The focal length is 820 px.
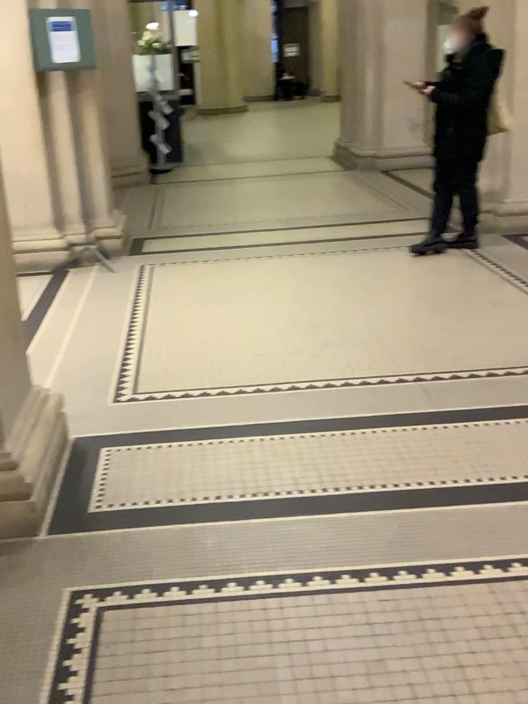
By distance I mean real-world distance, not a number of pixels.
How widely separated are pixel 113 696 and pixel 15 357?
1135 mm

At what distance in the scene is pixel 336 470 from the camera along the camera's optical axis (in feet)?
9.68

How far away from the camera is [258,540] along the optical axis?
8.31 feet

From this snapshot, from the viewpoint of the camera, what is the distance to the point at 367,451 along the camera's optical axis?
309cm

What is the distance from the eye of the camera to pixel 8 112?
2.93 metres

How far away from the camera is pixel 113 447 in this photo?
3.19m

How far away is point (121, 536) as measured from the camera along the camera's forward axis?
259 centimetres

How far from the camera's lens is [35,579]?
2379 millimetres

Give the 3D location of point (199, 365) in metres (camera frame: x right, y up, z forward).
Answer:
(-0.31, -0.07, 3.98)

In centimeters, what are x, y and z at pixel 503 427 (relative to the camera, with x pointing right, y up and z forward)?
(92, -29, 324)

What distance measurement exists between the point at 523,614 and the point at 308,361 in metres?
1.96

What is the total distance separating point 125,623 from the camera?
7.18 ft

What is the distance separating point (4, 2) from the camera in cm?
272

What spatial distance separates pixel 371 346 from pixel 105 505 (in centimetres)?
181

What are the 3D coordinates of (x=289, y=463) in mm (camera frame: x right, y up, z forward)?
(91, -402, 3024)

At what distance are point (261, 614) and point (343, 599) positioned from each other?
0.74ft
